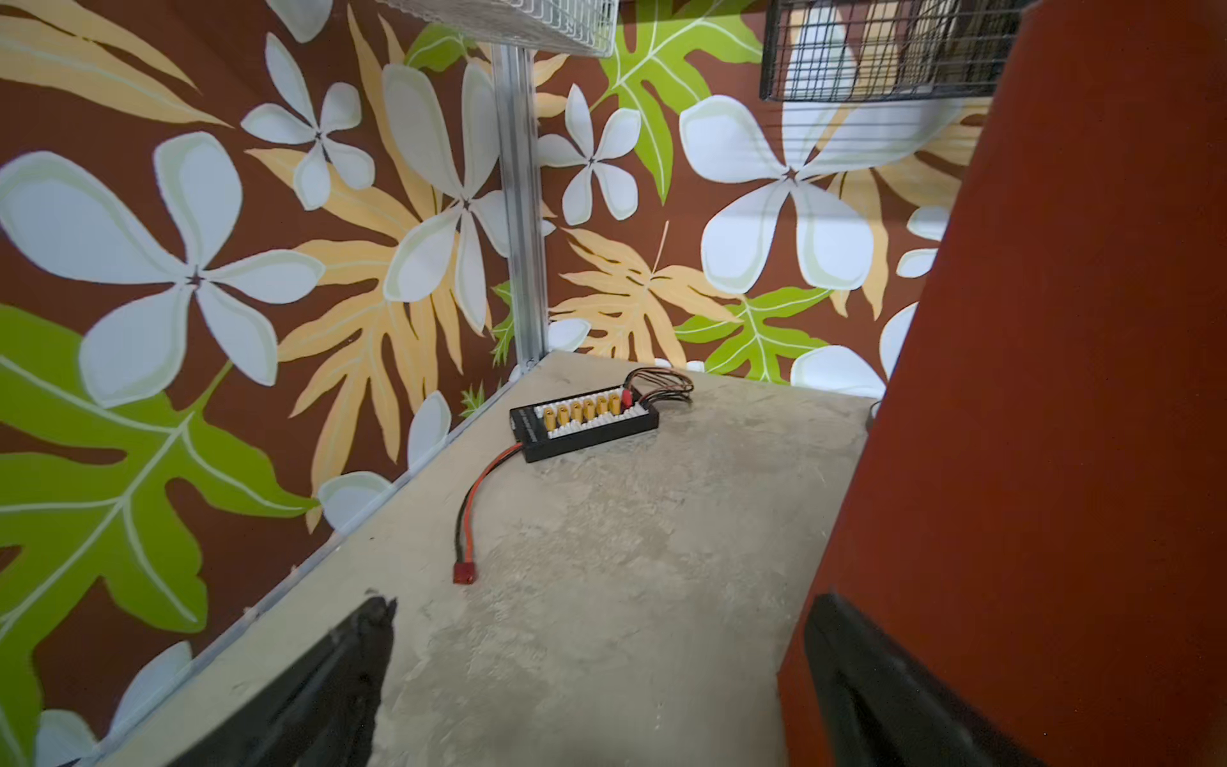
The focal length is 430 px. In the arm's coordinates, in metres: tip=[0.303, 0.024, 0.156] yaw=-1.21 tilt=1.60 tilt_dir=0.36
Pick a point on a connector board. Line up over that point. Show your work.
Connector board: pixel (585, 425)
Spot straight below the gripper: below the image
Error right in the image ~ -0.020 m
Error up in the image ~ 0.290 m
Image right, in the arm's axes = (cos(yaw), sin(yaw)) = (cos(-1.21), sin(-1.21)) = (0.353, -0.936)
Image up, in the arm's axes = (-sin(yaw), cos(yaw)) = (0.936, 0.353)
Move = error right * image right + error up * image up = -0.020 * (0.353, -0.936) + 0.290 * (0.936, 0.353) = (0.264, 0.121) m
Target = tip + move = (0.303, 0.024) + (0.264, 0.121) = (0.567, 0.145) m
Distance to move = sqrt(0.264**2 + 0.121**2) = 0.290 m
Already lined up (within 0.02 m)? 0.290 >= 0.02, so no
